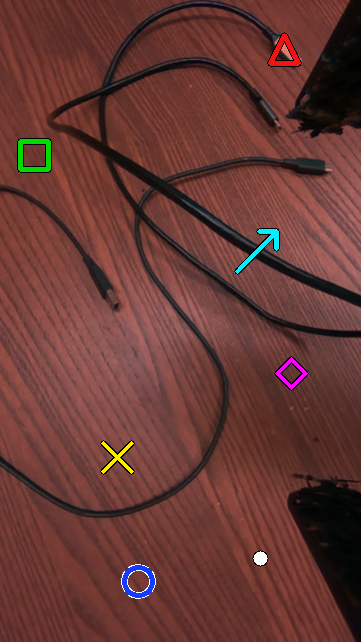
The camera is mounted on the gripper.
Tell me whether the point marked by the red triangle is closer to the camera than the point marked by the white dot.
No.
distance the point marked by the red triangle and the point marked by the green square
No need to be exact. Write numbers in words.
Twenty-four centimetres.
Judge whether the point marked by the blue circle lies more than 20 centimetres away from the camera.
Yes.
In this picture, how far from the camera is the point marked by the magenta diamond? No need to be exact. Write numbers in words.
Twenty-nine centimetres.
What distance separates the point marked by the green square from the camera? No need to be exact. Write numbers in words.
Thirty-one centimetres.
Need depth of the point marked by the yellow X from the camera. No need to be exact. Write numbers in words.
Twenty-eight centimetres.
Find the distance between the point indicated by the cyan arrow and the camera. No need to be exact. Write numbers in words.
Thirty centimetres.
